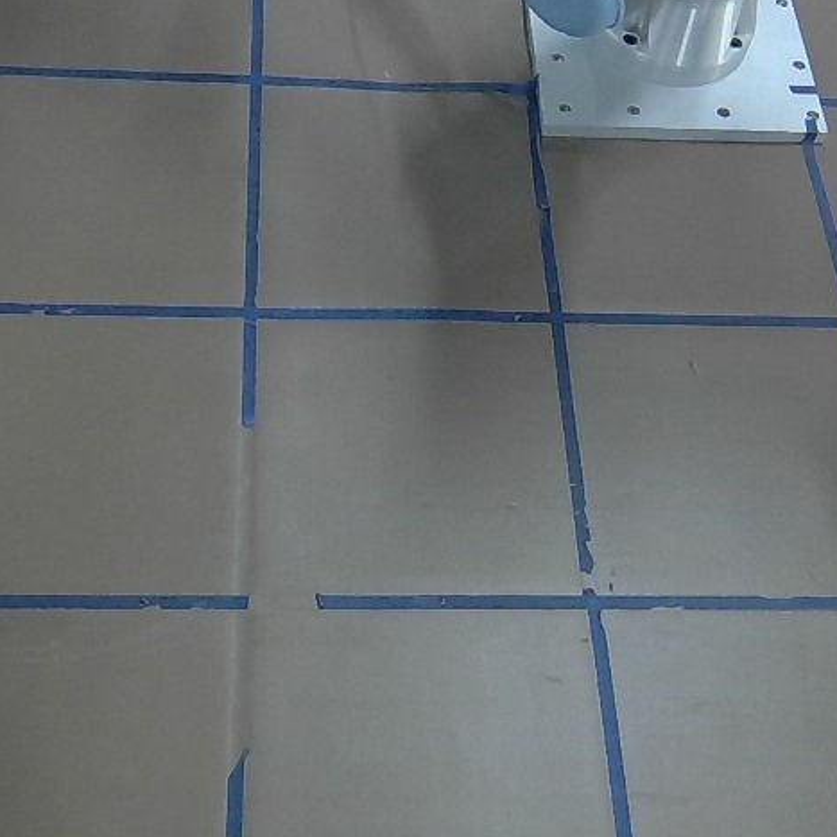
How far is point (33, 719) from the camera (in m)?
0.805
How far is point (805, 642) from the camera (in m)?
0.860
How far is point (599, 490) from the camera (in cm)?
91.0
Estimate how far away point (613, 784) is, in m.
0.803
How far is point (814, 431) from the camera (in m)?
0.943
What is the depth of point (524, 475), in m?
0.910
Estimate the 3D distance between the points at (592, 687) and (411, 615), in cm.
12.9
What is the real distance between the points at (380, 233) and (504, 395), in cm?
17.5
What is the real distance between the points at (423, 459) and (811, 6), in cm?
61.4
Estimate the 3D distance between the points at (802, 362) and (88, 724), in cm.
60.0
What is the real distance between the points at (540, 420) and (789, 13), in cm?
50.7
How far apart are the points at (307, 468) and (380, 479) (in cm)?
5.4
